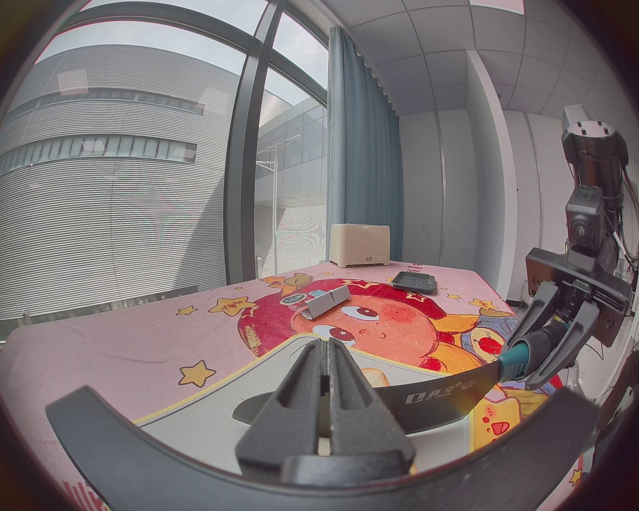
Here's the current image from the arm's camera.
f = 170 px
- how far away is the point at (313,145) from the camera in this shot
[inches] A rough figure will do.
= 46
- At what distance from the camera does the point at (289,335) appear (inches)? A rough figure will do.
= 8
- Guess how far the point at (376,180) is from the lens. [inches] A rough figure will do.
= 60
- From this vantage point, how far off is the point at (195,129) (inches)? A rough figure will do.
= 22
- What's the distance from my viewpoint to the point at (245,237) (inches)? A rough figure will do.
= 27
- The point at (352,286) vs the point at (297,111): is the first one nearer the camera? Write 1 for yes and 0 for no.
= 1
